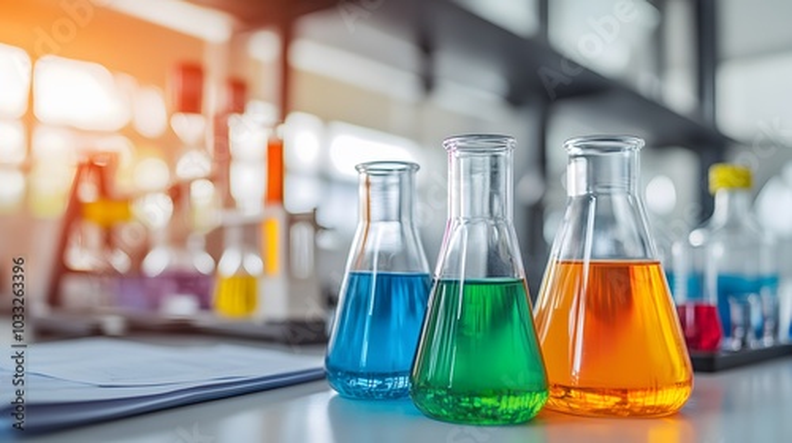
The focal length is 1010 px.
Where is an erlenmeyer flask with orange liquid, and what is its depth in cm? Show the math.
Position in the image: (609, 295)
Endpoints: (593, 136), (621, 415)
Size in pixels = √((621 − 593)² + (415 − 136)²) = 280 px
True size ≈ 14.6 cm
Depth = focal length × true size ÷ size in pixels = 1010 × 14.6 ÷ 280 = 52.7 cm
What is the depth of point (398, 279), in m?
0.57
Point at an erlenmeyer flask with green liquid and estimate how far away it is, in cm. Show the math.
Position in the image: (480, 299)
Endpoints: (480, 135), (480, 423)
Size in pixels = 423 − 135 = 288 px
True size ≈ 14.5 cm
Depth = focal length × true size ÷ size in pixels = 1010 × 14.5 ÷ 288 = 50.9 cm
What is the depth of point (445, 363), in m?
0.50
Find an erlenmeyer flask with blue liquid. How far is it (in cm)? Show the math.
Position in the image: (379, 288)
Endpoints: (369, 396), (395, 162)
Size in pixels = √((395 − 369)² + (396 − 162)²) = 235 px
True size ≈ 13.4 cm
Depth = focal length × true size ÷ size in pixels = 1010 × 13.4 ÷ 235 = 57.6 cm
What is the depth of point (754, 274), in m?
0.83
